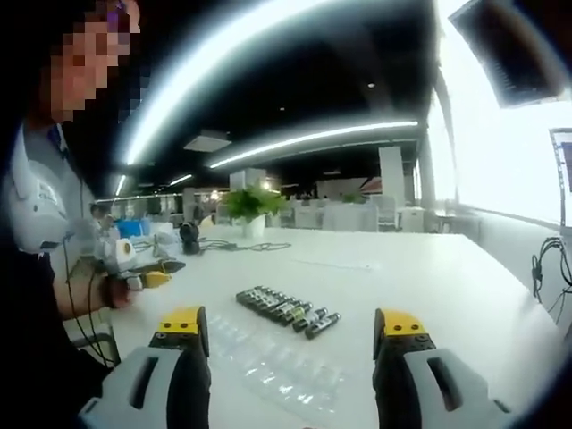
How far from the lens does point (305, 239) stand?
1.018m

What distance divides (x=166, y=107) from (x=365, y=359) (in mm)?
3722

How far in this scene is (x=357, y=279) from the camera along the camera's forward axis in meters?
0.448

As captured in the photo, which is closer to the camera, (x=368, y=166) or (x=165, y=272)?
(x=165, y=272)

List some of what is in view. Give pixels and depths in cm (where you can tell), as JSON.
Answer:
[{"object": "clear plastic compartment box", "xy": [268, 371]}, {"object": "white worktop", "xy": [429, 286], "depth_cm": 33.9}]

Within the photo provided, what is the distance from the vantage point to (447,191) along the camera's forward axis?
2195 mm

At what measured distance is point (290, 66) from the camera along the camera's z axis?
1.968m

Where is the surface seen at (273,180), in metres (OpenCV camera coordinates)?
(-0.685, -1.240, 5.625)

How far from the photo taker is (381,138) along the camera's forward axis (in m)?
4.132

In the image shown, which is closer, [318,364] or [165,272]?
[318,364]

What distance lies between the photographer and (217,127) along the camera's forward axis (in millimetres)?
3416

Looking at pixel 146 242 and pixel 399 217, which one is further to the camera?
pixel 399 217

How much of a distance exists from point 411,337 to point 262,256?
0.674 meters

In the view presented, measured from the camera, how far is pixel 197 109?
2591 millimetres

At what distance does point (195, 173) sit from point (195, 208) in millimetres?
1123

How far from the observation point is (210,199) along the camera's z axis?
546.0 cm

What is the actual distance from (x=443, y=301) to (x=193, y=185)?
6403 mm

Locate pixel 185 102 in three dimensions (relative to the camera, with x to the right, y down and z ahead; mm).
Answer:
(-1841, -1968, 2275)
